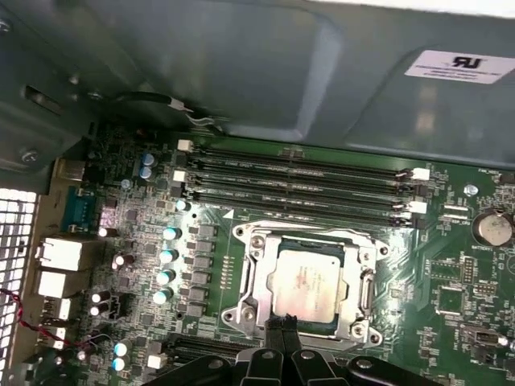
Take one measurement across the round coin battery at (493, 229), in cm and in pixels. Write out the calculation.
Actual size ≈ 2.4 cm
Edges: (493, 208), (493, 246)
Size in pixels = 246 − 208 = 38 px
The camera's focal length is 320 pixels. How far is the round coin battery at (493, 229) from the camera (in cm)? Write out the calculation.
Distance from the camera = focal length × actual size ÷ size in pixels = 320 × 2.4 ÷ 38 = 20.2 cm
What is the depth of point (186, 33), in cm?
11.2
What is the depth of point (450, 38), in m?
0.09
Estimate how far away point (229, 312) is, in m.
0.21
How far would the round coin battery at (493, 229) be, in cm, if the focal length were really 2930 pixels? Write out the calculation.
Distance from the camera = focal length × actual size ÷ size in pixels = 2930 × 2.4 ÷ 38 = 185.1 cm
